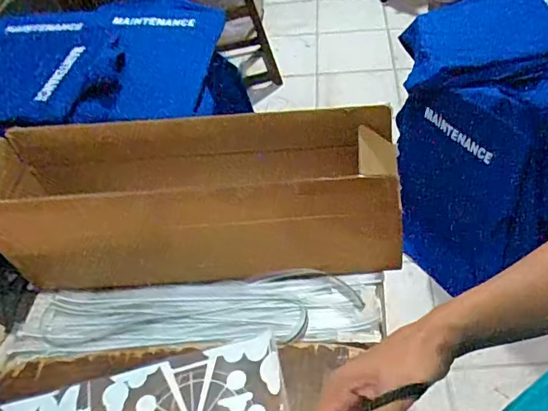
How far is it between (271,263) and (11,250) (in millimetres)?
401

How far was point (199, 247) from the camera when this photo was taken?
2.673ft

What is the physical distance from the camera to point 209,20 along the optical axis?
187.8 cm

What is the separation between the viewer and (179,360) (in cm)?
77.6

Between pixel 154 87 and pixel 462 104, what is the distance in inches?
41.00

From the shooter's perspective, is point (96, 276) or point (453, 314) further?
point (96, 276)

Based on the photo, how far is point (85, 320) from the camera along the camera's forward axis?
871 millimetres

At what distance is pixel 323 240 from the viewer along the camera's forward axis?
30.41 inches

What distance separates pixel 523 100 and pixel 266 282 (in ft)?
3.420

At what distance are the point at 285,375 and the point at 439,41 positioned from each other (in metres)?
1.338

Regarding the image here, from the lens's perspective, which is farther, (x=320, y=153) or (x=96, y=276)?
(x=96, y=276)

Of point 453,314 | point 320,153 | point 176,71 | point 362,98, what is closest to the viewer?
point 453,314

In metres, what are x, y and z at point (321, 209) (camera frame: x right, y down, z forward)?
(0.070, 0.005, 0.715)

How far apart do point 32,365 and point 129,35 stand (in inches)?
51.59

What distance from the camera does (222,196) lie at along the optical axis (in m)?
0.718

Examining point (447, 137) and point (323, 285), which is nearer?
point (323, 285)

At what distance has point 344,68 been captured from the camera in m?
2.625

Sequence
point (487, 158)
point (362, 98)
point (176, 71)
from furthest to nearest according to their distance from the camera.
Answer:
point (362, 98) > point (176, 71) > point (487, 158)

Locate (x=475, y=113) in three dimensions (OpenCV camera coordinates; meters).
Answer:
(0.626, -0.286, 1.469)

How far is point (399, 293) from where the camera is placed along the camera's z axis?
1.701 metres

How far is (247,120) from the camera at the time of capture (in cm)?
79.6

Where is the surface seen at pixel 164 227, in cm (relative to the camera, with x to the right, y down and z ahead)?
(-15.6, 3.2, 78.4)

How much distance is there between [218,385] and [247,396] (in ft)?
0.154
